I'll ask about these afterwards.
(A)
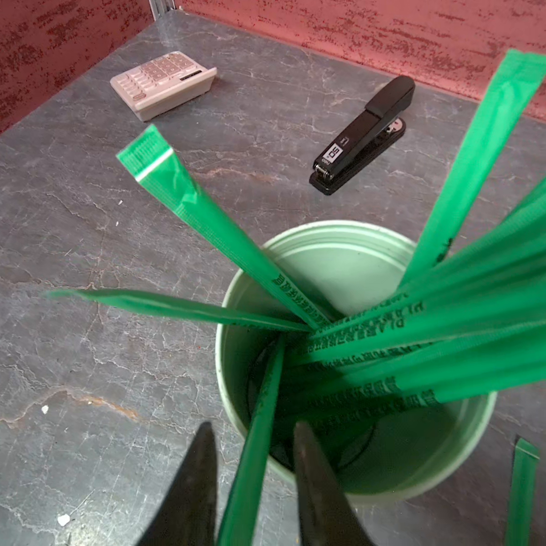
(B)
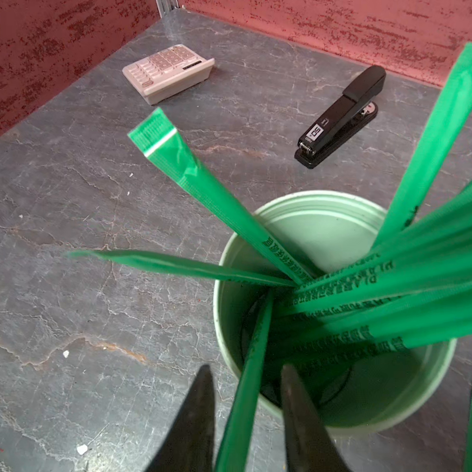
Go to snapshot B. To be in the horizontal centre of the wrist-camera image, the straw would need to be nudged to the right.
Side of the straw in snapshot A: left.
